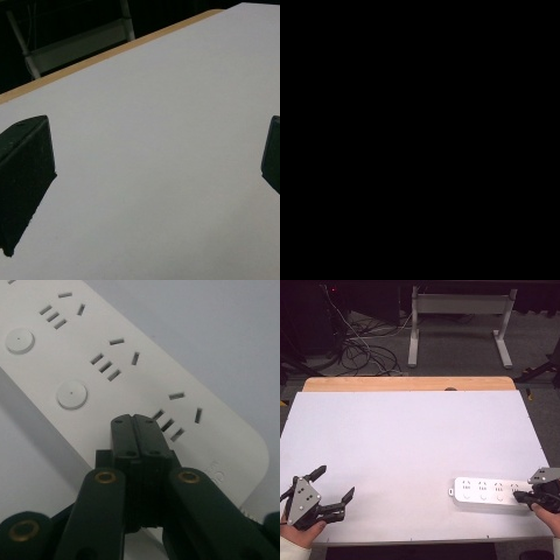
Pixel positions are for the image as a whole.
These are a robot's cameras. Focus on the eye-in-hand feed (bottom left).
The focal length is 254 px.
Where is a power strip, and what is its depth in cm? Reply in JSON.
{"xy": [91, 355], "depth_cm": 13.0}
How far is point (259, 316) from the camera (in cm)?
17.2
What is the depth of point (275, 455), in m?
0.148
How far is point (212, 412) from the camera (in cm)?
12.0
